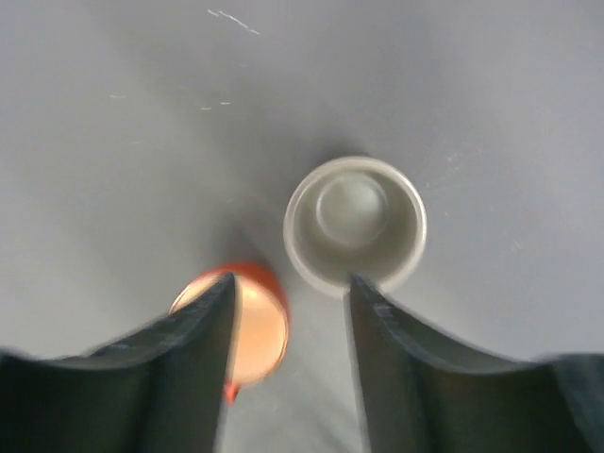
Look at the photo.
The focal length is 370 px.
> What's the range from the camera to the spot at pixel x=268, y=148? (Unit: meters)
About 0.22 m
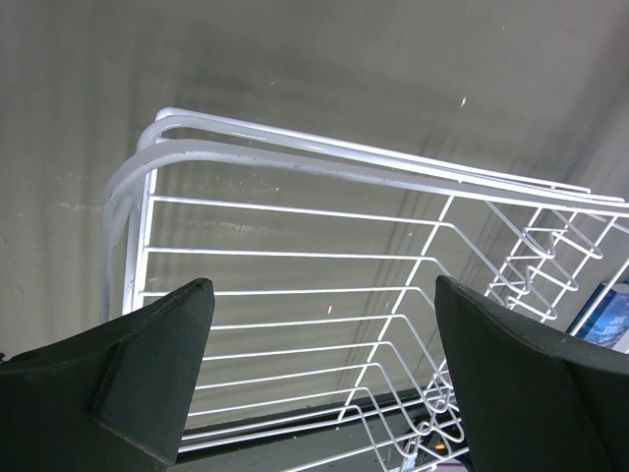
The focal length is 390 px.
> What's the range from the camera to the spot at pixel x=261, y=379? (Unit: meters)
About 0.31 m
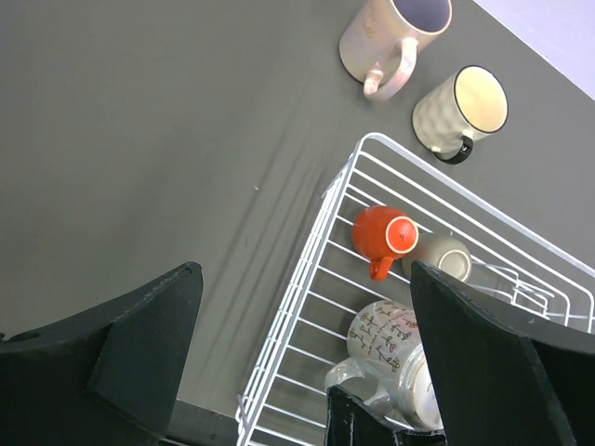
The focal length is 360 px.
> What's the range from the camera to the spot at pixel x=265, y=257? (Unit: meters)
About 0.39 m
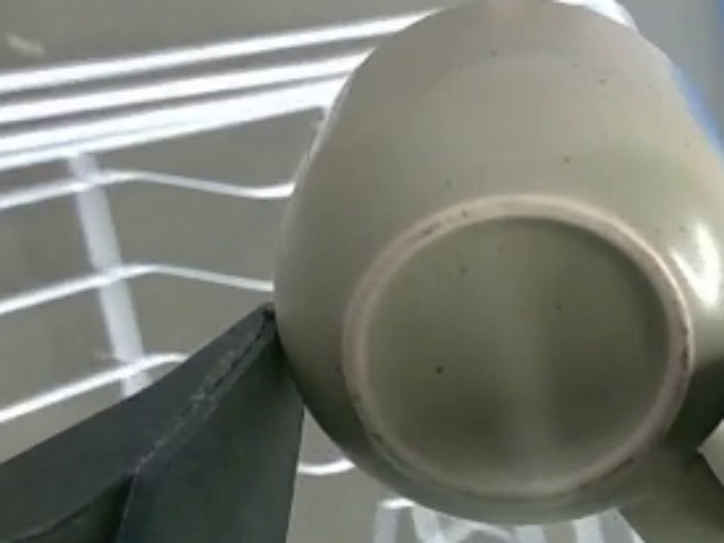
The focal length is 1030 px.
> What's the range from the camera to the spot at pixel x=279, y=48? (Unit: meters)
About 0.42 m
